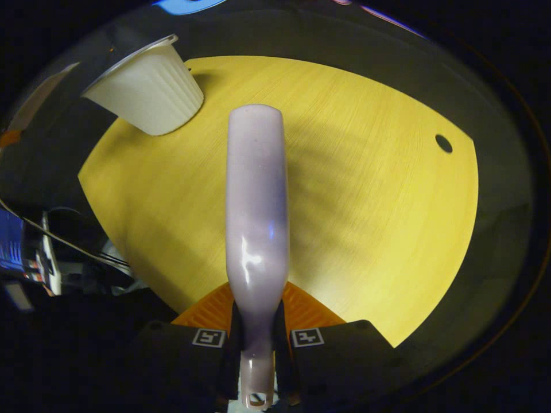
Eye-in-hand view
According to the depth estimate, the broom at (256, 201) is 0.096 m from the camera.
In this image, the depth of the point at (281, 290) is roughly 0.096 m.
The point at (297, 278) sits 0.164 m from the camera.
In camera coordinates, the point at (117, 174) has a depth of 0.234 m.
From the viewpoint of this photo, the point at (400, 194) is 0.167 m away.
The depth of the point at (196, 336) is 0.055 m.
